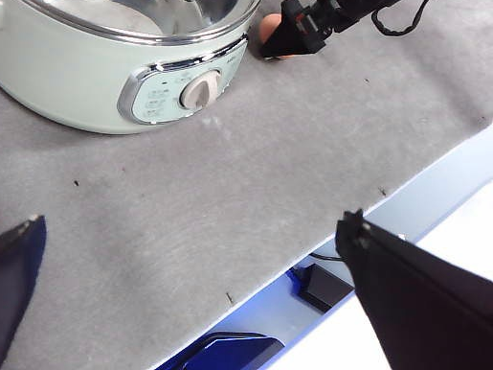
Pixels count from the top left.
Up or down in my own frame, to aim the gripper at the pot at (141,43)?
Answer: up
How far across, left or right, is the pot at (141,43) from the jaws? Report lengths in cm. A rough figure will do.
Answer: left 3 centimeters
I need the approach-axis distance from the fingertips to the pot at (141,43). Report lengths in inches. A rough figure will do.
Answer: approx. 7 inches
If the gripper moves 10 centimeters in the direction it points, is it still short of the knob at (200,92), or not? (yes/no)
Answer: yes
